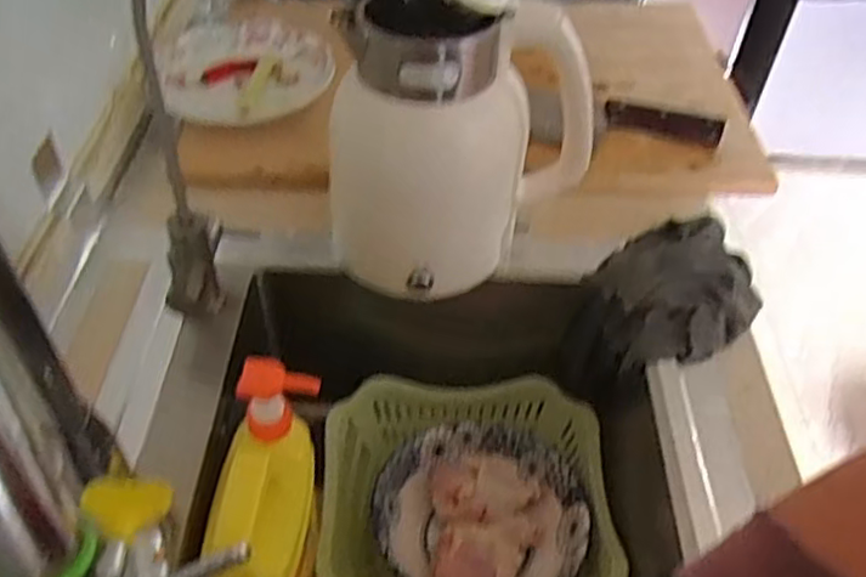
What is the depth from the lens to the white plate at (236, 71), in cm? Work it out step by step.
Edge pixels: (160, 80), (335, 62)
Actual size across the view ≈ 19.5 cm
Apparent size = sqrt((335 - 160)^2 + (80 - 62)^2) = 176 px
Focal length ≈ 770 px
Distance from the camera = focal length * actual size / apparent size = 770 * 19.5 / 176 = 85.3 cm
